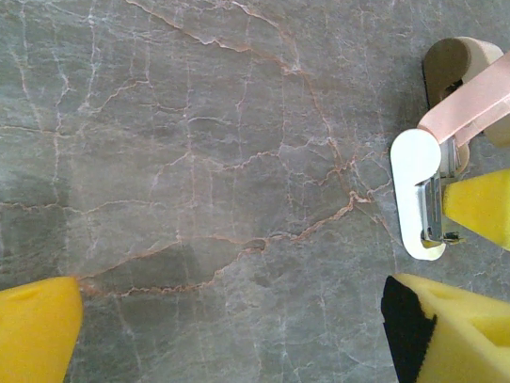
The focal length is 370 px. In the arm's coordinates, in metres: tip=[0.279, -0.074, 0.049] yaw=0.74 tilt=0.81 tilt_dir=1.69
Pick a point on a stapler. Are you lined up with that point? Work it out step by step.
Stapler: at (478, 87)
Going straight down, the gripper lands at: (170, 276)
Gap right in the picture ≈ 0.119 m
Gap up in the picture ≈ 0.074 m
Picture right, in the arm's axes = (cos(yaw), sin(yaw)) = (cos(0.74), sin(0.74)) = (0.738, 0.674)
Picture up, in the arm's axes = (-sin(yaw), cos(yaw)) = (-0.674, 0.738)
Move = gap right × picture right + gap up × picture up = 0.119 × (0.738, 0.674) + 0.074 × (-0.674, 0.738) = (0.038, 0.135) m
Target = tip + move = (0.279, -0.074) + (0.038, 0.135) = (0.317, 0.061) m
Distance to move = √(0.038² + 0.135²) = 0.140 m
Lined up (within 0.02 m)? 0.140 ≥ 0.02, so no
